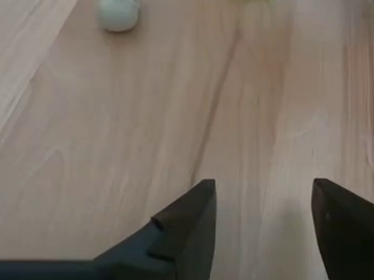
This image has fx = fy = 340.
(1) How far must you still advance to be level with the pale tan skull-like trinket at [117, 5]? Roughly is fine.
Solution: 5 centimetres
(2) The pale tan skull-like trinket at [117, 5] on the left side of the tool? Reply YES or NO.
Solution: YES
